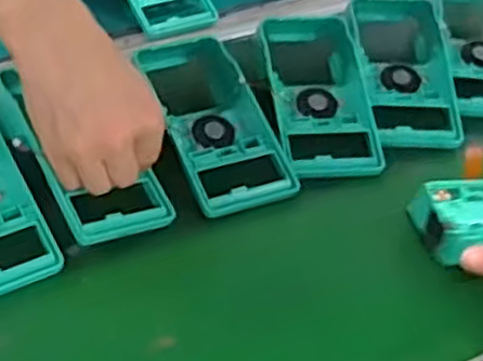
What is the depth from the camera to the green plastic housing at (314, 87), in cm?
64.2
